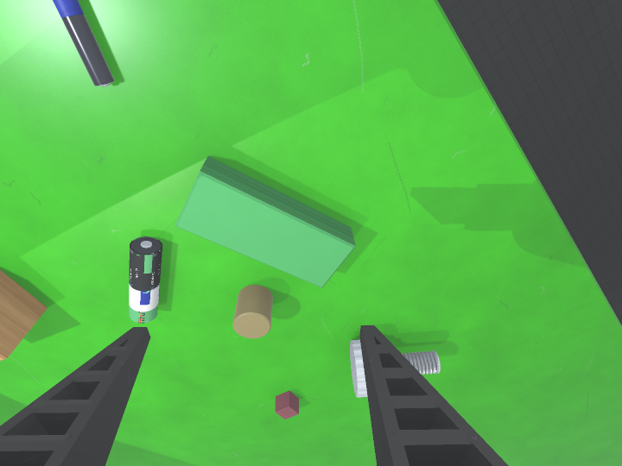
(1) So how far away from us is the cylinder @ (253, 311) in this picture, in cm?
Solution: 25.6 centimeters
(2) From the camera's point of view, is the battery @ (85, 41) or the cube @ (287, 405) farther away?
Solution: The cube
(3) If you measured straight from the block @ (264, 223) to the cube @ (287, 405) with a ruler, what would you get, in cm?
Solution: 22.6 centimeters
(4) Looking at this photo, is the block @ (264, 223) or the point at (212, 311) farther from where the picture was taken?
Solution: The point at (212, 311)
